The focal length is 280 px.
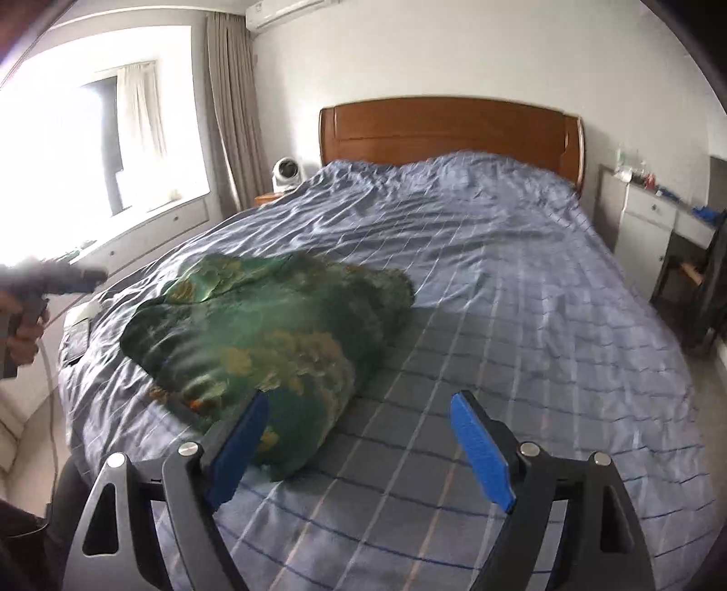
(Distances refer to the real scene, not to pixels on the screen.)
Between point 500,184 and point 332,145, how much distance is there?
47.65 inches

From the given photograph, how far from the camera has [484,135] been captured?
1301 mm

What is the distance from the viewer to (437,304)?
438mm

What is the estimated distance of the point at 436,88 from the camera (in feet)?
4.318

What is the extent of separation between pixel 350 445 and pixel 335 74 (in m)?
2.256

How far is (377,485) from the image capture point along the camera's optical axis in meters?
0.197

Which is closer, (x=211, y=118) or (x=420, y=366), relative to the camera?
(x=420, y=366)

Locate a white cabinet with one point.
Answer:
[645, 217]

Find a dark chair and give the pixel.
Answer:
(708, 292)

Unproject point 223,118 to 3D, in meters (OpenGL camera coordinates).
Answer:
(-1.058, 1.519, -1.611)

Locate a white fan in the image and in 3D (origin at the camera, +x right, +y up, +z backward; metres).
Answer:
(286,172), at (-0.579, 1.132, -2.014)

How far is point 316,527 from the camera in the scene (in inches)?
6.56

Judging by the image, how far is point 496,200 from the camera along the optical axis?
3.480ft

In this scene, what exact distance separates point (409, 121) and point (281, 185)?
1108 millimetres

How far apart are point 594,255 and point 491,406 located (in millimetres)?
710

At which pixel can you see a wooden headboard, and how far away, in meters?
[449, 129], 1.375 meters

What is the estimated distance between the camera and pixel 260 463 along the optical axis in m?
0.201

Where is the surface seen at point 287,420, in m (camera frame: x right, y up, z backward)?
(-0.058, -0.086, -0.210)

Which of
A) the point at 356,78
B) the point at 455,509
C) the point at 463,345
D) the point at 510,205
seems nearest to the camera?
the point at 455,509

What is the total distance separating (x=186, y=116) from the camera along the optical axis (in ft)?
5.015

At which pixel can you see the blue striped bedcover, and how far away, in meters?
(500,281), 0.498 meters
